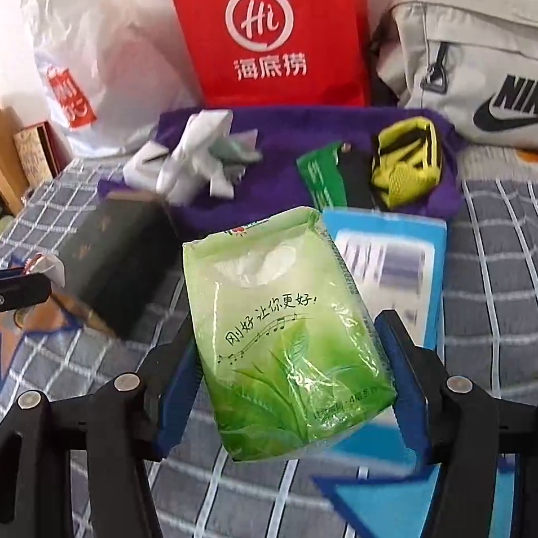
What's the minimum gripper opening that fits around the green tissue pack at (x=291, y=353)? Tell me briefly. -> For the green tissue pack at (x=291, y=353), the width is 5.1 centimeters.
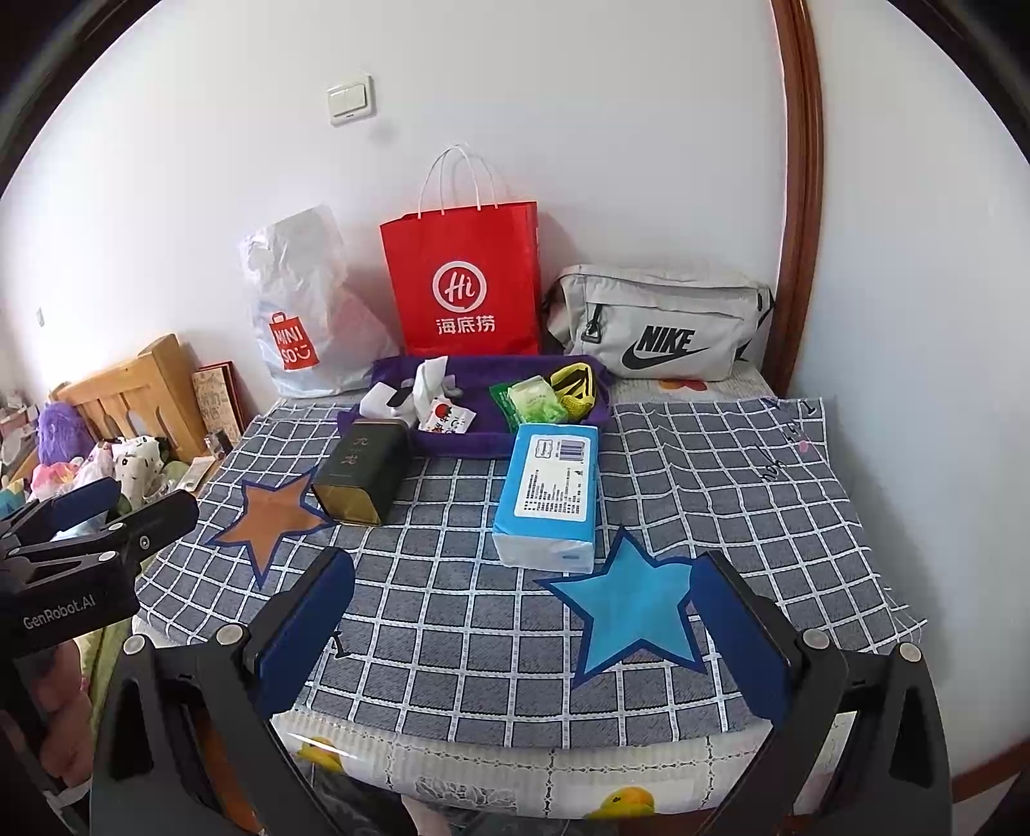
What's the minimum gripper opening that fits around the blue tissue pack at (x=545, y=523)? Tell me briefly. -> For the blue tissue pack at (x=545, y=523), the width is 8.9 centimeters.
